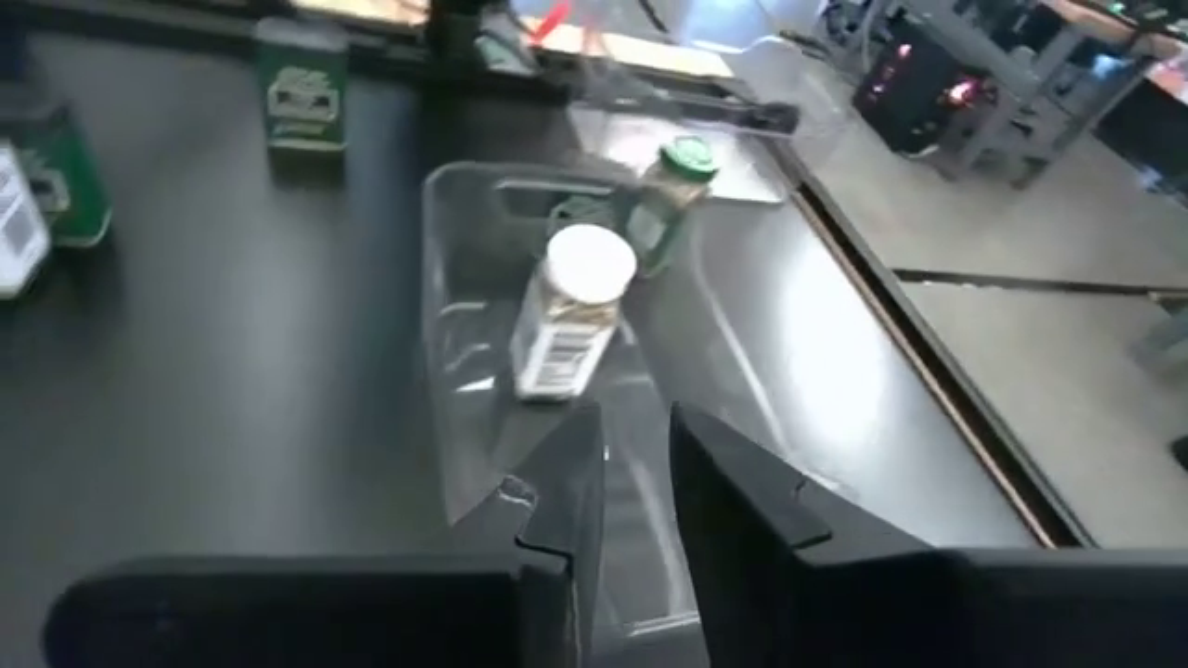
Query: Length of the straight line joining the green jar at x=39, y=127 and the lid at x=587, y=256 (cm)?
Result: 28.1
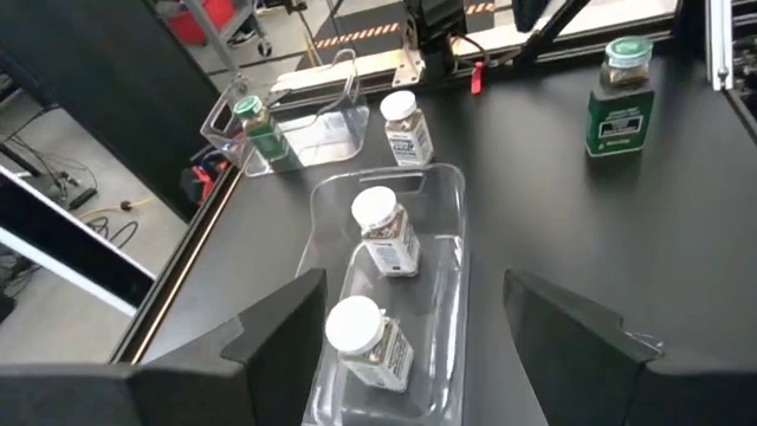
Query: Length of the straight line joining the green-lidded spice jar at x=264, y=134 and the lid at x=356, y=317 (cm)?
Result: 40.8
